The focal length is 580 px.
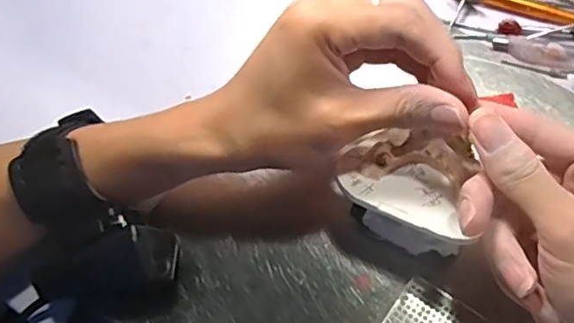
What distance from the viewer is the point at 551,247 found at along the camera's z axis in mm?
220

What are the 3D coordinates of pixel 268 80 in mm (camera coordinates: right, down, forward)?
(-8, -36, 262)

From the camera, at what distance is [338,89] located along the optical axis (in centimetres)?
26.0

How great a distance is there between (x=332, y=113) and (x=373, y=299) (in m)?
0.120

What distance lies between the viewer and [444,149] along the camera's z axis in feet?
0.991

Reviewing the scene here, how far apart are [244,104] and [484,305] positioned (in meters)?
0.174

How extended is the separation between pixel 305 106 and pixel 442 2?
0.175 m

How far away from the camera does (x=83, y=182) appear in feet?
0.995

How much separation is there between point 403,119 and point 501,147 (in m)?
0.045

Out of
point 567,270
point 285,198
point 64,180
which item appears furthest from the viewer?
point 285,198

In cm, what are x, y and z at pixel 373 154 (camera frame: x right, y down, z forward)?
(4.5, -0.3, 29.8)

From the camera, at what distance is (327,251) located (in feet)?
1.114

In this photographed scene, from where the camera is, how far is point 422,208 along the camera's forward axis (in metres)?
0.281

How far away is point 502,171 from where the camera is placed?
0.236 metres

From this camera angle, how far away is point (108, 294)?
347mm

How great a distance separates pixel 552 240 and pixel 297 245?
158 mm

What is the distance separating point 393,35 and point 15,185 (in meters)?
0.199

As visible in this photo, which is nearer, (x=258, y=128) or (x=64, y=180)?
(x=258, y=128)

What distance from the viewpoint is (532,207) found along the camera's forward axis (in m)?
0.226

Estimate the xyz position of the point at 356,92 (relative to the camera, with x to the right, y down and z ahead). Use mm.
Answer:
(32, -31, 262)

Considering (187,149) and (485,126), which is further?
(187,149)

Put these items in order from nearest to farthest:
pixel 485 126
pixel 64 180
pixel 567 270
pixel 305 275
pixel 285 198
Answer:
pixel 567 270 < pixel 485 126 < pixel 64 180 < pixel 305 275 < pixel 285 198
